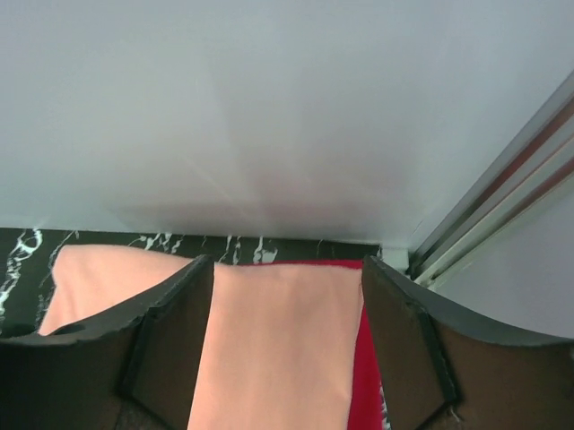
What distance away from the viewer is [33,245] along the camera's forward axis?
37.3 cm

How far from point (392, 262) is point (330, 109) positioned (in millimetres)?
223

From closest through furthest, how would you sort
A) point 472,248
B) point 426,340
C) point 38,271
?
1. point 426,340
2. point 472,248
3. point 38,271

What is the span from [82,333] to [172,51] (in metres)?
0.133

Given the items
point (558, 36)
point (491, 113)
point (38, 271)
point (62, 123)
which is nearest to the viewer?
point (558, 36)

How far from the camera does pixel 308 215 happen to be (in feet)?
1.023

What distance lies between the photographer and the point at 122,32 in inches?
5.92

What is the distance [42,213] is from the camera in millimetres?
342

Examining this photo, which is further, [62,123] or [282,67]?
[62,123]

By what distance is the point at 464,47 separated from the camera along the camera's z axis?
0.149 metres

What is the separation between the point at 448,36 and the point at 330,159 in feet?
0.335

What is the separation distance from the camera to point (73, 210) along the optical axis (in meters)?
0.331

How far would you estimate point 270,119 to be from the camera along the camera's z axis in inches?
7.81

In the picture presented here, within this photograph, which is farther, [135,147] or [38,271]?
[38,271]

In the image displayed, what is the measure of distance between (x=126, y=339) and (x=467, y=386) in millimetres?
66

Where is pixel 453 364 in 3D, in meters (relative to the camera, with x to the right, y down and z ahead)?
(0.031, 0.028, 0.067)

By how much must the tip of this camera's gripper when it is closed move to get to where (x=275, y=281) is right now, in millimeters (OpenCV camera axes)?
(-9, 27, 108)

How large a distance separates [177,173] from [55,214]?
173mm

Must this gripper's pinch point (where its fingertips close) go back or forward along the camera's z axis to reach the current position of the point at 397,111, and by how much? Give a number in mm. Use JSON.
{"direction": "forward", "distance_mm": 38}

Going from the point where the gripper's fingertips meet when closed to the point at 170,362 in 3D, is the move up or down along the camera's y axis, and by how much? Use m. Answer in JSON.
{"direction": "down", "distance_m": 0.020}

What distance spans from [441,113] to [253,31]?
106mm

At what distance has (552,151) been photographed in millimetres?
177

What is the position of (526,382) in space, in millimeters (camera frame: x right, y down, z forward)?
(34, 24, 51)

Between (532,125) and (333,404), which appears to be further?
(333,404)

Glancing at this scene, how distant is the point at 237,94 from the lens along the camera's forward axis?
0.597 feet

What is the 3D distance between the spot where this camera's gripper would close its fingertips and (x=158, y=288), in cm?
5.7

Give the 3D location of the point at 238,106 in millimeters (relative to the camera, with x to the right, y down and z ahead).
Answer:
(-28, -61, 190)
